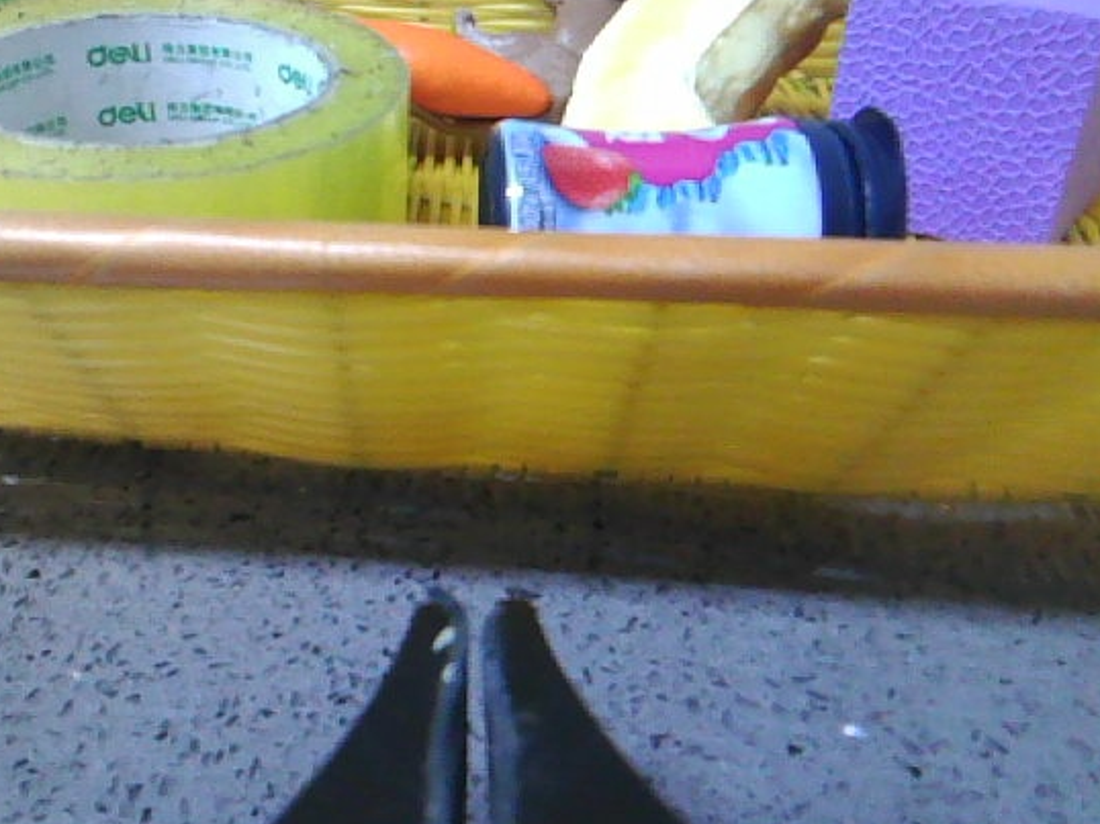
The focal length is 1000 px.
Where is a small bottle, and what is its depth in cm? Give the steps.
Location: (769, 176)
Edge pixels: (483, 172), (904, 172)
Span in the image = 904 - 483 = 421 px
Actual span ≈ 7.9 cm
Depth = focal length · actual span / span in the image = 1000 · 7.9 / 421 = 18.8 cm
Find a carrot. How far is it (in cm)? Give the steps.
Location: (459, 78)
Edge pixels: (433, 110), (466, 42)
Span in the image = √((466 - 433)² + (110 - 42)²) = 76 px
Actual span ≈ 2.1 cm
Depth = focal length · actual span / span in the image = 1000 · 2.1 / 76 = 27.6 cm
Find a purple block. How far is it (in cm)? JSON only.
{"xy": [982, 43], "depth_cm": 23.3}
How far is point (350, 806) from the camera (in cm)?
7.5
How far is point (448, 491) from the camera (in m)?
0.19
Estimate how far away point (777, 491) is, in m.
0.19
